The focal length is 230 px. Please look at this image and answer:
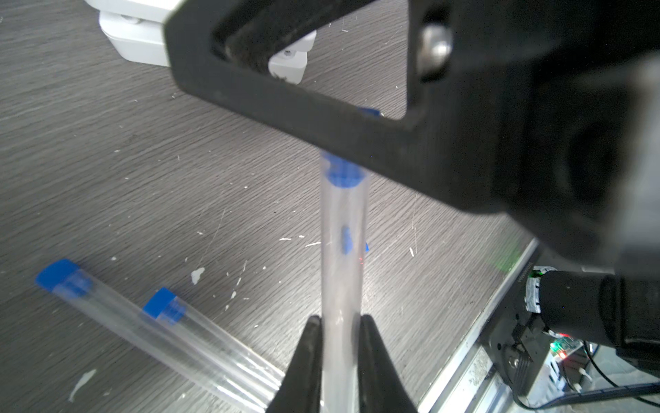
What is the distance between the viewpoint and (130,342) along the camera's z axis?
0.144 m

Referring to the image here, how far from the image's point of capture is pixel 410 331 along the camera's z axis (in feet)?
0.711

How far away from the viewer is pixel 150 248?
15.7 centimetres

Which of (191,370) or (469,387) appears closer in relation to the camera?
(191,370)

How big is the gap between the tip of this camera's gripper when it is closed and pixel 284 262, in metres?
0.101

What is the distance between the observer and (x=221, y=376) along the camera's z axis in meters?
0.158

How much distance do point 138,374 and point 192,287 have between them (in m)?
0.052

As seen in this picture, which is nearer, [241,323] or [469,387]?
[241,323]

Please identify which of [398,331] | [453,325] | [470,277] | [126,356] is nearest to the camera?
[126,356]

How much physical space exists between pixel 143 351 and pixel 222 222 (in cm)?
8.8

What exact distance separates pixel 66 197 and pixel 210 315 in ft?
0.380

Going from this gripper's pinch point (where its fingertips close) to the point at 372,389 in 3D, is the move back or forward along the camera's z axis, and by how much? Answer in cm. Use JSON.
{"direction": "back", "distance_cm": 3.3}

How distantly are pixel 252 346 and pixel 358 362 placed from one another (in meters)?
0.118

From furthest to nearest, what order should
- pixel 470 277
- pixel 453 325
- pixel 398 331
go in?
pixel 470 277 > pixel 453 325 > pixel 398 331

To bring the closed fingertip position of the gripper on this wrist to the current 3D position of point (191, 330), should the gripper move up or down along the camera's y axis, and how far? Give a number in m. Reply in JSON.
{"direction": "down", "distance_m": 0.032}

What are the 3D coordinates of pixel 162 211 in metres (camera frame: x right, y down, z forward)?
(-0.122, 0.007, 0.164)

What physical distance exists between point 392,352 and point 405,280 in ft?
0.198

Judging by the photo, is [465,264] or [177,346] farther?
[465,264]

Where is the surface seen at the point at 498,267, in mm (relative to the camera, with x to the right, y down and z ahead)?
(198, 75, 275)

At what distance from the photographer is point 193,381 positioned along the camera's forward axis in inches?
5.97

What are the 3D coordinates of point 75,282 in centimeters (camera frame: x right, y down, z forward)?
(-15.0, 4.4, 13.4)

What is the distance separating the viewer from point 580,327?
21.9 cm

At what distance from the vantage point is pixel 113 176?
0.158m

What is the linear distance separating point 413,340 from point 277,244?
0.152 m

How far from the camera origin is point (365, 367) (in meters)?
0.071

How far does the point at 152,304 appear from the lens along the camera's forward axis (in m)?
0.143

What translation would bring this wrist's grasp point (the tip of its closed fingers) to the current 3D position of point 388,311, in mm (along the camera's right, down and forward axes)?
(51, 45, 117)
